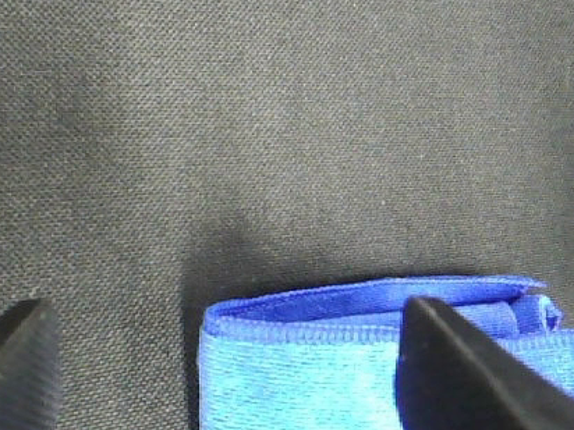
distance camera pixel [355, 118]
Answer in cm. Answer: 28.6
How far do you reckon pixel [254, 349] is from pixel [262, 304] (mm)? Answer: 39
